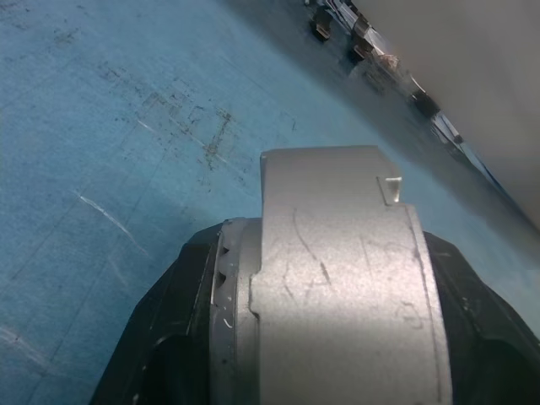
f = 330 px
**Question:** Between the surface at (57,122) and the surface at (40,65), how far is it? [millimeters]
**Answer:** Just about 33 mm.

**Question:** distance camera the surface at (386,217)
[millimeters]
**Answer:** That's 67 mm.

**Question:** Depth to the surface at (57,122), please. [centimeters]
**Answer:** 12.7 cm, roughly.

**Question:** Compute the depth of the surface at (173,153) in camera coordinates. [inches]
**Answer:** 6.2 in.

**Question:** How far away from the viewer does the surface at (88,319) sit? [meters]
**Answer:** Estimated at 0.095 m.

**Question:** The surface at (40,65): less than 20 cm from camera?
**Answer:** yes

